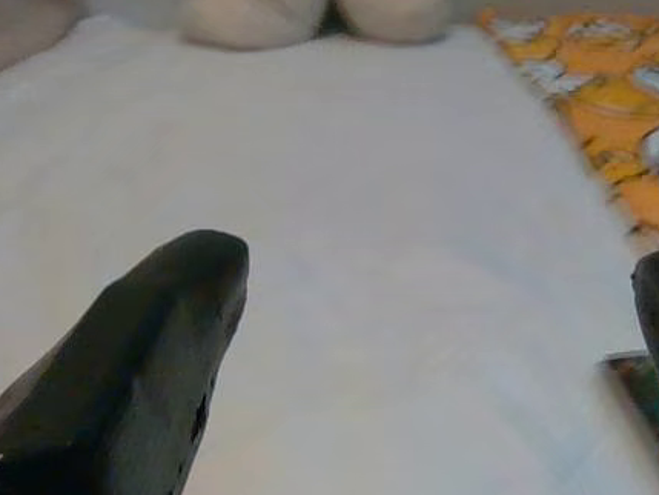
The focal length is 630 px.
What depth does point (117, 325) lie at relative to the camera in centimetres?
7.4

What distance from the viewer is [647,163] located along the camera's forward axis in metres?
0.616

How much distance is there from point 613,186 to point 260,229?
336mm

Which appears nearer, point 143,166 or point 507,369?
point 507,369

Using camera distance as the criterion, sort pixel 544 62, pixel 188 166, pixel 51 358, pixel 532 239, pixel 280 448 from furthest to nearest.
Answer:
pixel 544 62 > pixel 188 166 > pixel 532 239 > pixel 280 448 > pixel 51 358

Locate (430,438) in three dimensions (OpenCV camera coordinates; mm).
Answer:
(56, 104, 348)

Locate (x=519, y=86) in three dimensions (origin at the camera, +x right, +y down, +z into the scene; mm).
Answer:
(272, -229, 867)

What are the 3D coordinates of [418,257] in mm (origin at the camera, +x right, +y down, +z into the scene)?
(72, 8, 504)

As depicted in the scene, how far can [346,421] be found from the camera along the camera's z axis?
0.361 m

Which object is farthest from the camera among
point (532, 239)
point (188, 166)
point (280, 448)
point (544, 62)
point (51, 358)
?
point (544, 62)

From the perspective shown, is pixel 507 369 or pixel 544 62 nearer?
pixel 507 369

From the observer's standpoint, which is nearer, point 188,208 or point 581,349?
point 581,349

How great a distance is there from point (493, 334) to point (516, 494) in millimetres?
123

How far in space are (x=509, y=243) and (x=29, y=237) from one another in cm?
39.9

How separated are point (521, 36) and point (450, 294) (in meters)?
0.793

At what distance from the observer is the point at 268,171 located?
652mm

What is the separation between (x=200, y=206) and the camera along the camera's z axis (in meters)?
0.587

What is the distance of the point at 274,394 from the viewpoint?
0.382 m

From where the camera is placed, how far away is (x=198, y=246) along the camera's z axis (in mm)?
99

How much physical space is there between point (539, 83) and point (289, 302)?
58.7 cm

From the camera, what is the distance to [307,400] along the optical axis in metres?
0.376

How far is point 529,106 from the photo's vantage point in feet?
2.613

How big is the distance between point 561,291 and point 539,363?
3.34 inches
